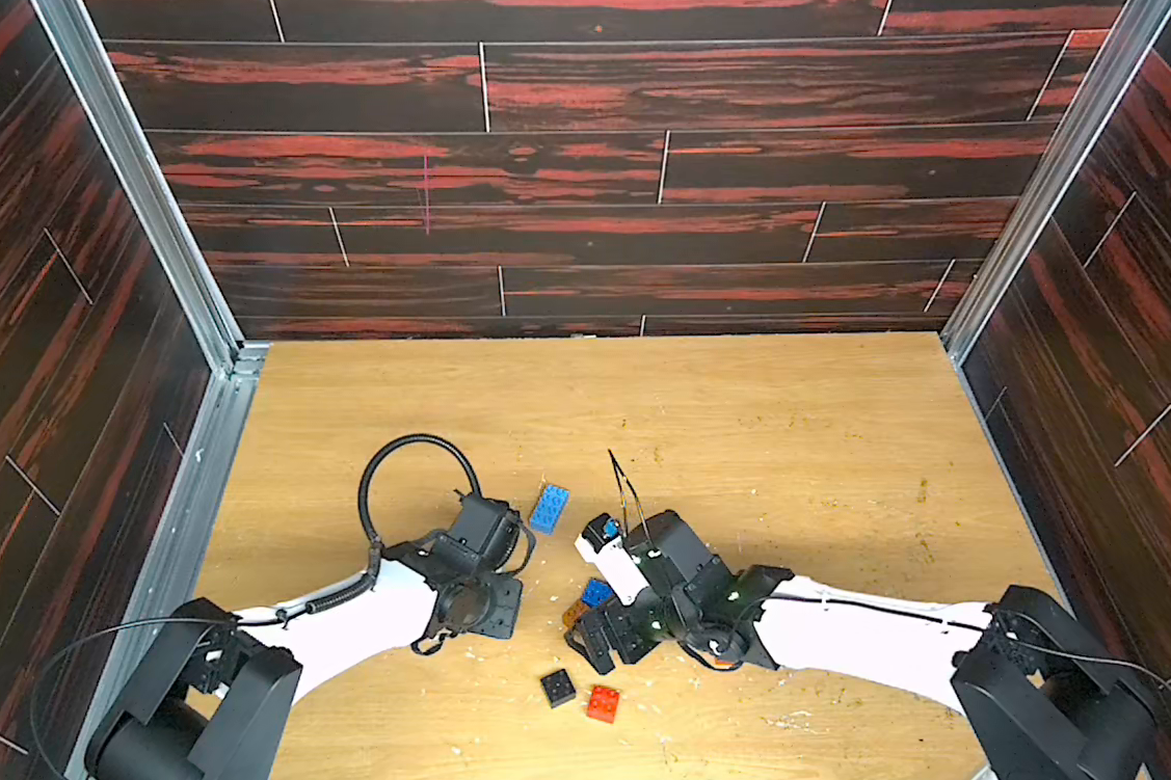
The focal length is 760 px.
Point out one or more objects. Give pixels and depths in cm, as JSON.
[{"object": "black lego brick", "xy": [556, 686], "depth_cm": 87.1}, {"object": "red orange lego brick", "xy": [603, 704], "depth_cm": 85.7}]
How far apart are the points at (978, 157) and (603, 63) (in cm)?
50.7
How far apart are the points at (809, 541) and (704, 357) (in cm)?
34.2
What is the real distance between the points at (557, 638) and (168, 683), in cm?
52.8
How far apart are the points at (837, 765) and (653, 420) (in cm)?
51.5
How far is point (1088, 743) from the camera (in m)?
0.458
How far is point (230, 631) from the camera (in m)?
0.492
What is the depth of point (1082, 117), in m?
0.924
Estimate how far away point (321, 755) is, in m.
0.855
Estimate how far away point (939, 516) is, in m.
1.032
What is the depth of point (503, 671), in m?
0.902
